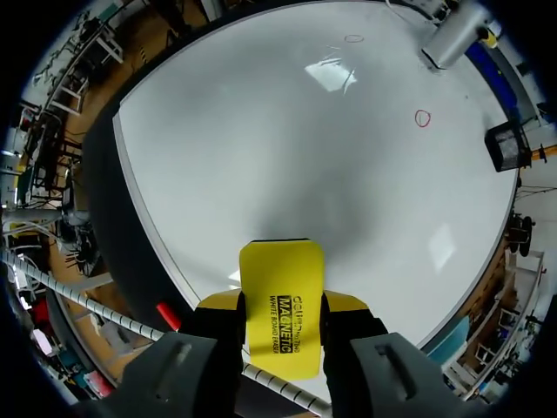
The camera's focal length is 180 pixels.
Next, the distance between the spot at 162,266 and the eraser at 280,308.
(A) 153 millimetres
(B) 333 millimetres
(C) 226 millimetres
(A) 153 millimetres

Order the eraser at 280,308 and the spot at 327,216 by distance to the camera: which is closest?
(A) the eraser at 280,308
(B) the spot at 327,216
(A) the eraser at 280,308

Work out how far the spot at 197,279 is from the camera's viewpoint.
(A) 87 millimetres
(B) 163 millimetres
(B) 163 millimetres

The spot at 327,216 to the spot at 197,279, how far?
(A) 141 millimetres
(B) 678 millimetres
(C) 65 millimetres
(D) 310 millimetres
(A) 141 millimetres

